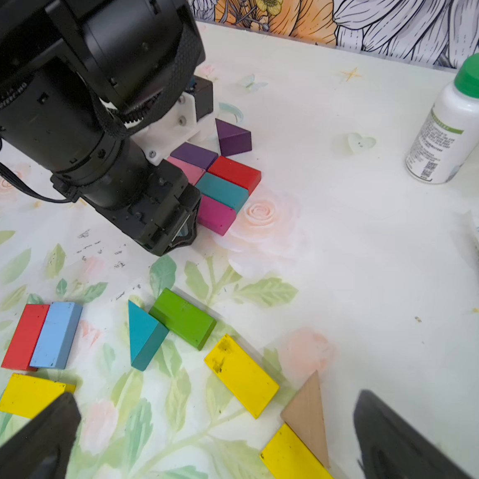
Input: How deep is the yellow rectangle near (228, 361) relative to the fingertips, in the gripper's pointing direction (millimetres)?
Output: 108 millimetres
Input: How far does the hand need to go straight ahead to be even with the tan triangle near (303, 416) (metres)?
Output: 0.064 metres
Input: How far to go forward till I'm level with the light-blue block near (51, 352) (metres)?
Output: 0.130 metres
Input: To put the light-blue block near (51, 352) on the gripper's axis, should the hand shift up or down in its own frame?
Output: down
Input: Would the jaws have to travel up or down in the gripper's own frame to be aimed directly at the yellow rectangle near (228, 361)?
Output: down
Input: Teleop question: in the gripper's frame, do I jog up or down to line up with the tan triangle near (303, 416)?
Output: down
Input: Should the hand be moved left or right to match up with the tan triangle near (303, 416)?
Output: right
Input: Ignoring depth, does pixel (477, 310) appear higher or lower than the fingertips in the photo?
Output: higher
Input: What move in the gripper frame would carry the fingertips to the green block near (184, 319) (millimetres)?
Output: left by 30 millimetres / down by 88 millimetres / forward by 141 millimetres
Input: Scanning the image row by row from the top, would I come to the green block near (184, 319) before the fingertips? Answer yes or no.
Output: yes
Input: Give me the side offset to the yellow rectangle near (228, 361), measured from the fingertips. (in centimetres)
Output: right by 1.1 centimetres
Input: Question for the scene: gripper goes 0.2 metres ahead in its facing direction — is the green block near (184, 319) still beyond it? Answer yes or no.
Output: no
